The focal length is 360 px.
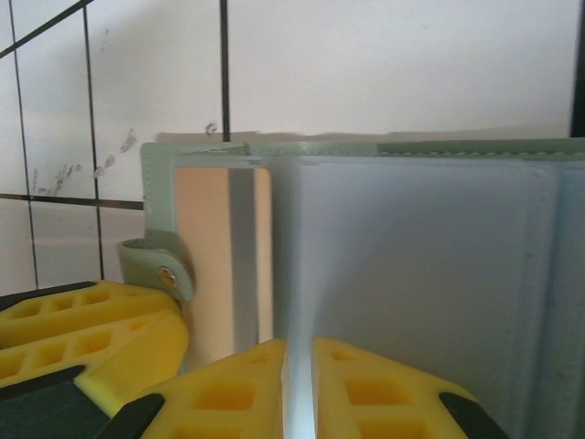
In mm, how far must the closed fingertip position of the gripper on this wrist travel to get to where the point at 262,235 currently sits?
36

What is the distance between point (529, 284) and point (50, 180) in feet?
0.835

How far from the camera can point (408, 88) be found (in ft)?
0.291

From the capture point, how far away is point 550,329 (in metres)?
0.071

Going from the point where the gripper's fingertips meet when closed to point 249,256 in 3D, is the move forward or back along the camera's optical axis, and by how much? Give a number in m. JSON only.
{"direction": "forward", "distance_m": 0.019}

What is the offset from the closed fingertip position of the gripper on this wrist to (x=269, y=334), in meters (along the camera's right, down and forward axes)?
(-0.009, 0.000, 0.019)

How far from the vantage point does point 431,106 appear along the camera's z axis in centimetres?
8.6

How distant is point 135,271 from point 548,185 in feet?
0.465

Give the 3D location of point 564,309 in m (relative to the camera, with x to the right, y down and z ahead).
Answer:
(0.053, 0.017, 0.069)

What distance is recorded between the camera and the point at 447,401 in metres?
0.060

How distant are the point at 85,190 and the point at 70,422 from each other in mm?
133

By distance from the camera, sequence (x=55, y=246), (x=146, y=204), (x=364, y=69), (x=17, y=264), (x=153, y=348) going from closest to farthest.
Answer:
1. (x=364, y=69)
2. (x=153, y=348)
3. (x=146, y=204)
4. (x=55, y=246)
5. (x=17, y=264)

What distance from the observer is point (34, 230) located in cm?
24.9

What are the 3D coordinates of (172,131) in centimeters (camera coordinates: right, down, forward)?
(-4.9, -3.7, 14.6)

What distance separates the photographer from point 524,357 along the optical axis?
73 mm

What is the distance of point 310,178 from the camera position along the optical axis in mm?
97

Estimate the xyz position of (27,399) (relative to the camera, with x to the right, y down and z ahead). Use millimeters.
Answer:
(-69, 46, 94)

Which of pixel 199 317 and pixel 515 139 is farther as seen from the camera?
pixel 199 317

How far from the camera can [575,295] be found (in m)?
0.068

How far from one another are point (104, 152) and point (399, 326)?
0.164 meters

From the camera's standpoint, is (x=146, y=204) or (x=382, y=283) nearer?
(x=382, y=283)

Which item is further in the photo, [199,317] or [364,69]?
[199,317]

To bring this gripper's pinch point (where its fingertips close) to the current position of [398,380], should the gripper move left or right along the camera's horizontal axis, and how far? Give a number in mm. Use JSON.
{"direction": "right", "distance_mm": 18}

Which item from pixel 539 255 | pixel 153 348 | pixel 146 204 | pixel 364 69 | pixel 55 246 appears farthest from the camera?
pixel 55 246

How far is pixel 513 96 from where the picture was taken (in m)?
0.076

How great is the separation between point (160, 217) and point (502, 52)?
12.5cm
